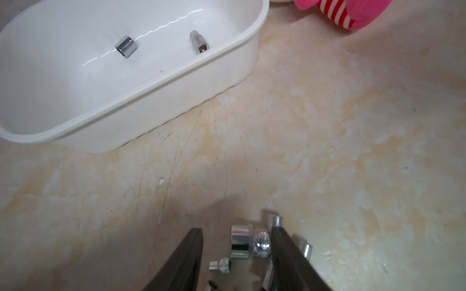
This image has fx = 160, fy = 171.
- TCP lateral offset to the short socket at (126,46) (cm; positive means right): -14
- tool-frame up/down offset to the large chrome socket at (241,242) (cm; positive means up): -3
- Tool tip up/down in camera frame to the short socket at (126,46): up
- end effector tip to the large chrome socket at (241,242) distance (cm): 3
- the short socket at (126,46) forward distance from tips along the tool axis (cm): 18
